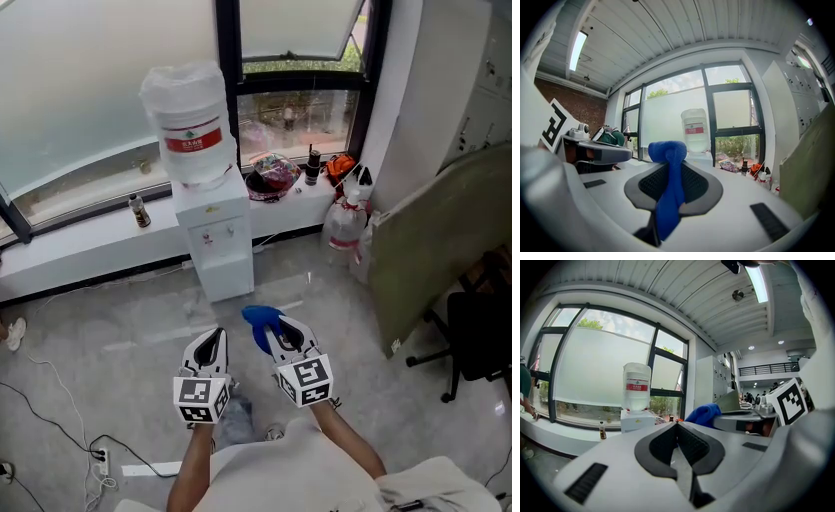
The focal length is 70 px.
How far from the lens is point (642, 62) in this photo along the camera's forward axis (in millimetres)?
1551

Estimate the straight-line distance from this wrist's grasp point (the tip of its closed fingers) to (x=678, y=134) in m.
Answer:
1.40

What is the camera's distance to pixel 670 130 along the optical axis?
5.181ft

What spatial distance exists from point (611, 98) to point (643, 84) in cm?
172.2

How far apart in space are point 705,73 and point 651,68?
130.4 cm

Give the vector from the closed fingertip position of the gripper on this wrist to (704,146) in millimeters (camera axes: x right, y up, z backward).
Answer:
(277, -161, -572)

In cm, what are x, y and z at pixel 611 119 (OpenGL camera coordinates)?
(-229.2, 17.5, -210.4)

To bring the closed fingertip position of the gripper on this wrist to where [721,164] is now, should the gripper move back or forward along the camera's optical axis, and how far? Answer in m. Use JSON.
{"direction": "forward", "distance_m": 0.788}

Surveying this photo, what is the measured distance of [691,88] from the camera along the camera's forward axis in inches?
59.10

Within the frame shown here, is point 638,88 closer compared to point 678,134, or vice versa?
point 678,134

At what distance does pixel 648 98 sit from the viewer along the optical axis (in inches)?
77.43

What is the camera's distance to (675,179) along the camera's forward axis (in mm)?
91

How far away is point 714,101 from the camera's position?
1291mm

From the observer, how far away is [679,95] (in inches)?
62.52

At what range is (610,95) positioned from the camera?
2444mm

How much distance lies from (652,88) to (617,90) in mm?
1634

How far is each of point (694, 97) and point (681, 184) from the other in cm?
155.2

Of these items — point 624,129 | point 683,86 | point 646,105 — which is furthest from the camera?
point 624,129

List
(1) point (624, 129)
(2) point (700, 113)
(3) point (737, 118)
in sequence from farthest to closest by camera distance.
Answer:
1. (1) point (624, 129)
2. (3) point (737, 118)
3. (2) point (700, 113)

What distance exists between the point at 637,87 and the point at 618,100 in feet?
2.56

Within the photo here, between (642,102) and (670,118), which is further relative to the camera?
(642,102)

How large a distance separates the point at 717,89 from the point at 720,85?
110 mm

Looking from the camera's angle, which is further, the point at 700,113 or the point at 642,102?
the point at 642,102

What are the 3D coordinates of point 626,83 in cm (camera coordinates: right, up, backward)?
(-165.4, 138.0, -198.2)

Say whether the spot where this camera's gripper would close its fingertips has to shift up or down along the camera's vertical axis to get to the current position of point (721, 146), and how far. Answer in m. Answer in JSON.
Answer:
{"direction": "down", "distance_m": 0.343}

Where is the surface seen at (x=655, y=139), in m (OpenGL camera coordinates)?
(-0.516, -0.349, -1.707)

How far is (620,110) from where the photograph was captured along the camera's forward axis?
218.8 cm
